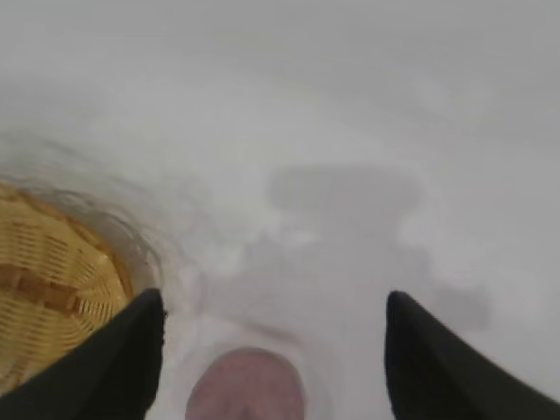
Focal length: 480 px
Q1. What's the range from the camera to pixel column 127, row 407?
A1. 3.8 inches

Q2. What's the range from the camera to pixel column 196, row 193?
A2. 12.5 inches

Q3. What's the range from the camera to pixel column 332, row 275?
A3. 11.8 inches

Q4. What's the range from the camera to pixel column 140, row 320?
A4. 4.0 inches

